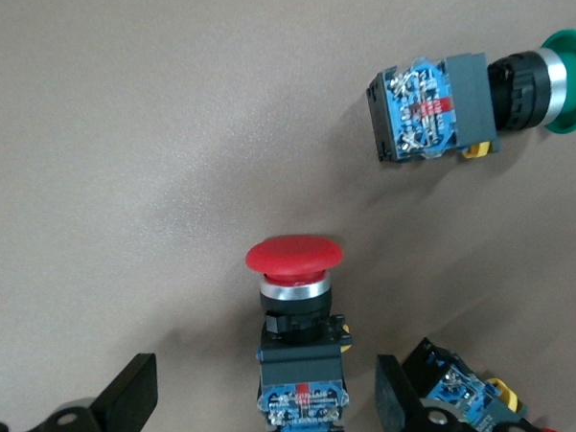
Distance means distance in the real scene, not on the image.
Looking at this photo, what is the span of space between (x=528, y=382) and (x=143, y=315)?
187mm

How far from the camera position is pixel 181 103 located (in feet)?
0.524

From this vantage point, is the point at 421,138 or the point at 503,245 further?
the point at 503,245

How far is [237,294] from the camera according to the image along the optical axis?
16.9 cm

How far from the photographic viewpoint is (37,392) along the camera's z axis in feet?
0.562

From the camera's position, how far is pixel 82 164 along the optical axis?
0.161 m

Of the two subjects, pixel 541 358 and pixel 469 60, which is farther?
pixel 541 358

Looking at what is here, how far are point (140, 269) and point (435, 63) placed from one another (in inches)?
5.78

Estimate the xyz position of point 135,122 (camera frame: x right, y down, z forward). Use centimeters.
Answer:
(-6.5, -4.0, 16.0)

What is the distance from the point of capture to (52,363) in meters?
0.170

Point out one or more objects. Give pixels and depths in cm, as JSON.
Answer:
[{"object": "red button", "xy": [297, 333], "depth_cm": 14.3}]

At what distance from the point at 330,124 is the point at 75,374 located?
164mm

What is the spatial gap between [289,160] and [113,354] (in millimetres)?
121

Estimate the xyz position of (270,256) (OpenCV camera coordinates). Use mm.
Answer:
(-6, 15, 140)

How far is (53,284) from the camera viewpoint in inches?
6.55

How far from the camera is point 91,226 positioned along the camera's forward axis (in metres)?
0.164

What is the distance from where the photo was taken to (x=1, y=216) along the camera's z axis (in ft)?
0.534
